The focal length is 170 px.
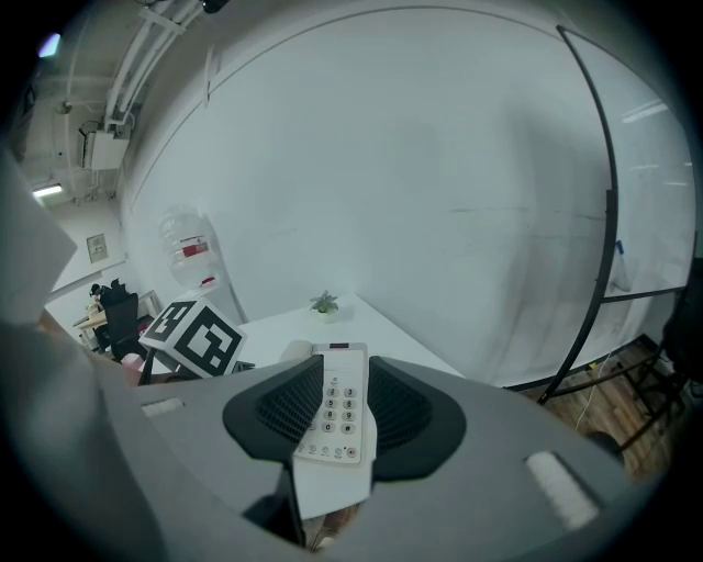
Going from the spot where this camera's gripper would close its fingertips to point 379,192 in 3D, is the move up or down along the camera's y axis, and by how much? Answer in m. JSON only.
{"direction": "up", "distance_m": 0.352}

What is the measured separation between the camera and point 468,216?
49.8 centimetres

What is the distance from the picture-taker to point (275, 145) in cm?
58.5

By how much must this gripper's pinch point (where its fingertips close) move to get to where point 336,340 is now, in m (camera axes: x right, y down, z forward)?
(-0.025, 0.125, 0.326)

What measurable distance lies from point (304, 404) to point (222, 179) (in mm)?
1096

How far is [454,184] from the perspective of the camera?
1.567 feet

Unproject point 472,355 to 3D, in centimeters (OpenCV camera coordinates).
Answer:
(61.1, 39.2, 65.8)

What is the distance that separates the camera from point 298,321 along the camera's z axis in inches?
21.73

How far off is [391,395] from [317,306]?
0.446 meters

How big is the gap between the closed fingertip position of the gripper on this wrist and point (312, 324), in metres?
0.445

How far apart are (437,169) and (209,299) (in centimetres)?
125.8

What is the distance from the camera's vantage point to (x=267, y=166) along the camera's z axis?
62.6 centimetres

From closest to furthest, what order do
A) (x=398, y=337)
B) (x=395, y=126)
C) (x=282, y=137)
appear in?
(x=398, y=337)
(x=395, y=126)
(x=282, y=137)

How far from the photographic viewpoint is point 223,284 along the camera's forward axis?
897 millimetres

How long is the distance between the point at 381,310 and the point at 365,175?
0.546 meters

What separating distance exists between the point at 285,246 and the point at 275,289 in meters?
0.250

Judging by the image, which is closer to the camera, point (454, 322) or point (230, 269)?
point (454, 322)

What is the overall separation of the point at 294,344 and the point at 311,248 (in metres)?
0.459

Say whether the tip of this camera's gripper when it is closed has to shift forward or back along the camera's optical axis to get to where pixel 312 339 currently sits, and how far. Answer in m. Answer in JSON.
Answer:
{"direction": "forward", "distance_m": 0.343}

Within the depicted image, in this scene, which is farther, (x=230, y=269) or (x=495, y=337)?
(x=230, y=269)

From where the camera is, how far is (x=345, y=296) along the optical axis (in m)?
0.687

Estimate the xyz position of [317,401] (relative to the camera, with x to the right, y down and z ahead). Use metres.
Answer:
(-0.021, 0.085, 0.096)

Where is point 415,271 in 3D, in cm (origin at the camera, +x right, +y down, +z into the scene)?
(26.1, -1.5, 61.7)

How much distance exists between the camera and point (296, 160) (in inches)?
23.20

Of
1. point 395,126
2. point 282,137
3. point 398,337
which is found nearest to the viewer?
point 398,337

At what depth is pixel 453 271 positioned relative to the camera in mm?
576

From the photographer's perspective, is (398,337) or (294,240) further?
(294,240)
